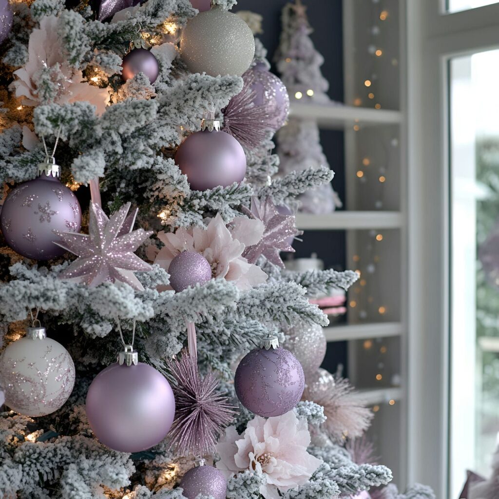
How long is the spiky starburst pick at column 196, row 409, as best you can tell (cm)? Answer in JSON. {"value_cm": 10.3}
Is the spiky starburst pick at column 196, row 409 small enough across to fit a 8 centimetres opening? Answer in JSON. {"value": true}
For my lab report, what is the width of the silver glitter bauble at column 217, row 44 (cm)? Answer in JSON. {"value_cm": 7.5}
Tell me how wide the glitter star ornament at column 105, row 249 is. I need it in cm. Answer in JSON. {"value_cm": 9.2}
The lavender matte ornament at column 130, row 407 less wide than 12 centimetres? Answer in JSON. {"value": true}
how far is the silver glitter bauble at column 217, row 44 from the lavender matte ornament at column 130, row 407 in real life
I need it in cm. Answer in JSON. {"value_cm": 37.4}
